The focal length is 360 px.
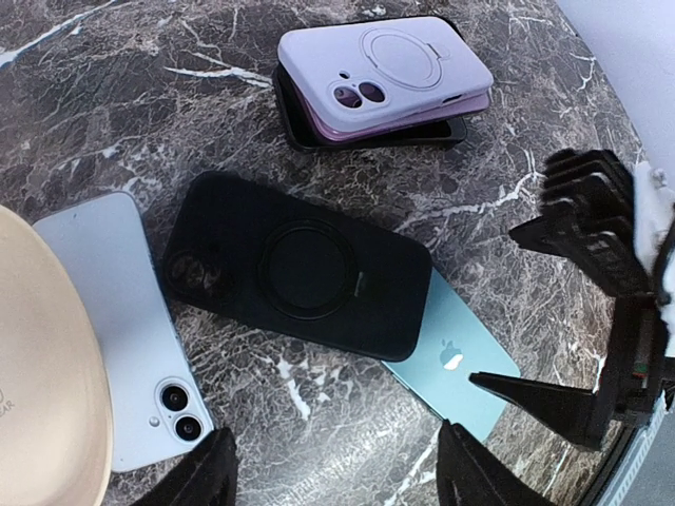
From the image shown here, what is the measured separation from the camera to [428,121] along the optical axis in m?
0.219

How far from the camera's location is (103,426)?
0.135 m

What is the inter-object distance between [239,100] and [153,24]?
0.310 ft

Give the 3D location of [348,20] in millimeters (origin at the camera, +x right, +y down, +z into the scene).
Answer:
(16, -194, 257)

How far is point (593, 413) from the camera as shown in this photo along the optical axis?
0.369 ft

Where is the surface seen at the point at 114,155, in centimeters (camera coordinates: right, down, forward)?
(-12.6, -5.8, 18.2)

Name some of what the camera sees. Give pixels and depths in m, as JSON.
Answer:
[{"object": "black phone case", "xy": [295, 269], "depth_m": 0.201}, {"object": "pale phone", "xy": [127, 327], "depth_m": 0.165}, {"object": "tan dish", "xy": [42, 401], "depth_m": 0.140}]

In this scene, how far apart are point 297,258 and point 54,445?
177 millimetres

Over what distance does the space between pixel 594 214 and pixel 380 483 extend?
204 millimetres

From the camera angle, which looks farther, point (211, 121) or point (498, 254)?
point (498, 254)

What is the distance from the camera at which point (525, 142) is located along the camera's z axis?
0.305 meters

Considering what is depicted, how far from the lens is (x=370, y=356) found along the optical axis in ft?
0.684

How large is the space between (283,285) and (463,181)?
0.163 meters

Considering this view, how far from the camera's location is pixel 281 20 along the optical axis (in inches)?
9.27

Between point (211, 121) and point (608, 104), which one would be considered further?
point (608, 104)

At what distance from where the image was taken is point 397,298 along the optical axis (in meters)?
0.218

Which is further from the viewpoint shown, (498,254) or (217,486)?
(498,254)

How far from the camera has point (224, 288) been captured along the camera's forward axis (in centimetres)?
18.9
